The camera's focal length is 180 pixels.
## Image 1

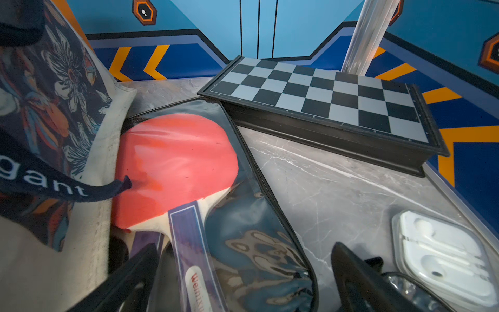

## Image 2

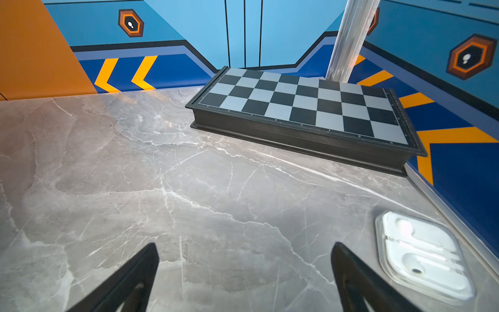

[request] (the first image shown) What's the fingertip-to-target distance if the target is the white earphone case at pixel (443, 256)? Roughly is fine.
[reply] It's 18 centimetres.
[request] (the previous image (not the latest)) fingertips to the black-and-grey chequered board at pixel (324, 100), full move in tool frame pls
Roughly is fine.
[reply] Should be 12 centimetres right, 4 centimetres up and 20 centimetres forward.
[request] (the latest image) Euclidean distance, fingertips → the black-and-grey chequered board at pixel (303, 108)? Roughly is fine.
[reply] Close to 23 centimetres.
